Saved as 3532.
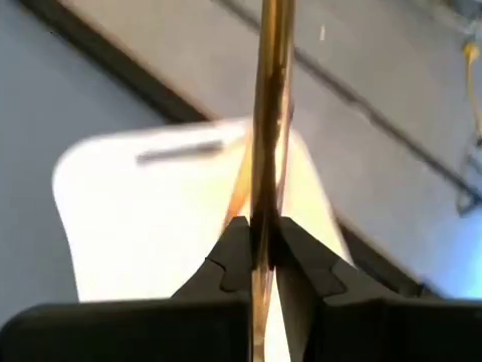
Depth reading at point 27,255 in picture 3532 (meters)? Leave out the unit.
0.198

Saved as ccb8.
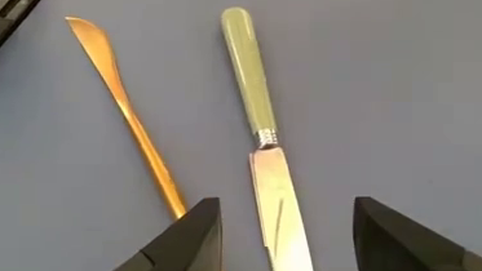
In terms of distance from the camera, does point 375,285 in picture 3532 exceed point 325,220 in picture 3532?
No.

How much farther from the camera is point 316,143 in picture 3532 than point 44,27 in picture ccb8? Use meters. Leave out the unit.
1.278

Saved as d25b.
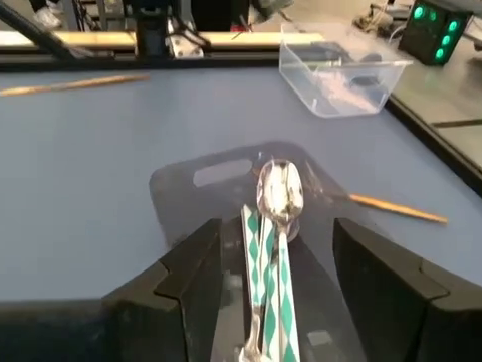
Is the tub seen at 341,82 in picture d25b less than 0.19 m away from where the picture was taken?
No.

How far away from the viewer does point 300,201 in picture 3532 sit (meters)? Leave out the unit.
0.197

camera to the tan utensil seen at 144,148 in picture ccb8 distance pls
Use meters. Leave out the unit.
0.216

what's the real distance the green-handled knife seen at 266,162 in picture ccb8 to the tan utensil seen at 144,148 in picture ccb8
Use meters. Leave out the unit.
0.064

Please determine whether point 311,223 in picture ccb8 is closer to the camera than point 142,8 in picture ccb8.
Yes.

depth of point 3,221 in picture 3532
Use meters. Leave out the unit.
0.200

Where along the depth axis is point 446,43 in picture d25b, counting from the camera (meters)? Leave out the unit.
2.971

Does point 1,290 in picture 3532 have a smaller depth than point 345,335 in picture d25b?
Yes.

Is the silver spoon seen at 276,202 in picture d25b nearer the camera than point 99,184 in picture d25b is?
Yes.

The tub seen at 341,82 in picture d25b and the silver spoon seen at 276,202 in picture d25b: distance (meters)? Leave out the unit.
0.274

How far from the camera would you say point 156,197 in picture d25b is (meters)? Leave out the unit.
0.251

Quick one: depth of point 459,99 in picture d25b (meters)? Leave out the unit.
2.646

